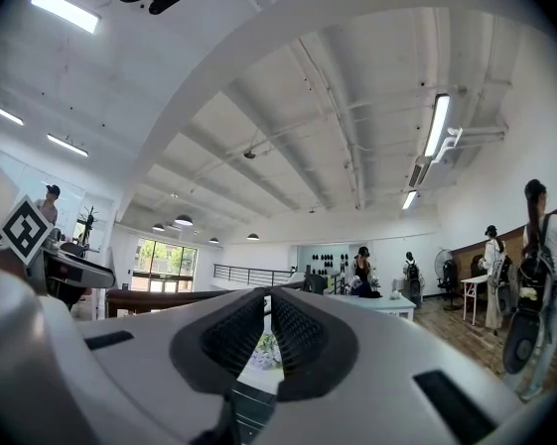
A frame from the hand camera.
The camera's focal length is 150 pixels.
**Can you measure the point at <294, 143> to the point at <370, 144> (centimetres)? Just the number.**
161

**Which is at a greater distance from the camera, the point at <224, 176> or the point at <386, 166>?**
point at <224, 176>

**Which of these is closer to the viewer: the point at <337, 161> or the point at <268, 136>?**
point at <268, 136>

**How far is the point at <370, 144> from where the picture was taken (centimetres)? Just the number.**
261

**Say how far the point at <224, 176> is from the point at <281, 167>. [centimetres] Just the number.**
187

